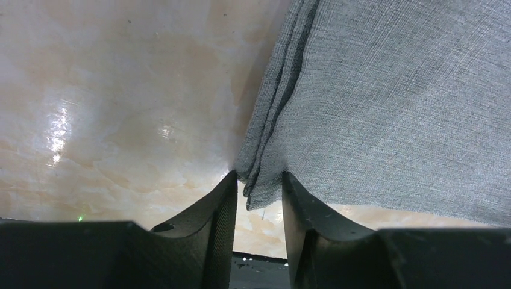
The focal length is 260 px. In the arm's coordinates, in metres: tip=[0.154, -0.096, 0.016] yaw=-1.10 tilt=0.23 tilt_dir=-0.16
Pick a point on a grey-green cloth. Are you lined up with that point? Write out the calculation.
Grey-green cloth: at (380, 120)
Spot straight below the gripper: (259, 177)
Error right in the image ≈ 0.064 m
Error up in the image ≈ 0.034 m
Image right, in the arm's axes = (cos(yaw), sin(yaw)) = (cos(-1.10), sin(-1.10)) = (0.454, -0.891)
Image up, in the arm's axes = (-sin(yaw), cos(yaw)) = (0.891, 0.454)
Move = error right × image right + error up × image up = 0.064 × (0.454, -0.891) + 0.034 × (0.891, 0.454) = (0.059, -0.042) m
Goal = tip + move = (0.154, -0.096) + (0.059, -0.042) = (0.213, -0.138) m
Length of the move = √(0.059² + (-0.042)²) = 0.072 m
Lined up (within 0.02 m)? 0.072 ≥ 0.02, so no
